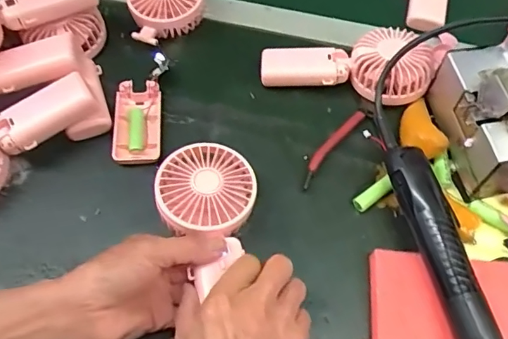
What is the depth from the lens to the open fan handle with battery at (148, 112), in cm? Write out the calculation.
Edge pixels: (131, 80), (129, 164)
True size parallel to the image plane ~ 8.9 cm
Size in pixels = sqrt((131 - 129)**2 + (164 - 80)**2) = 84 px
Focal length ~ 480 px
Depth = focal length * true size / size in pixels = 480 * 8.9 / 84 = 50.9 cm
